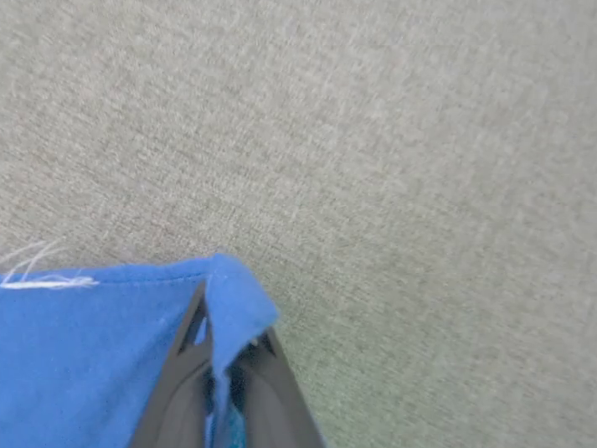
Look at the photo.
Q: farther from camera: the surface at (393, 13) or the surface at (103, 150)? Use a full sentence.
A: Of the pair the surface at (393, 13) and the surface at (103, 150), the one farther out is the surface at (393, 13).
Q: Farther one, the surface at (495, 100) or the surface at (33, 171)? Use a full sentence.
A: Comparing the surface at (495, 100) with the surface at (33, 171), the object at greater depth is the surface at (495, 100).
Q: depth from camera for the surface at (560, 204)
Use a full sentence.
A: As far as I can tell, the surface at (560, 204) is 6.3 in from the camera.
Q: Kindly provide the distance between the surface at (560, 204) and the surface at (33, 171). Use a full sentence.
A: The direct distance between the surface at (560, 204) and the surface at (33, 171) works out to 7.0 in.
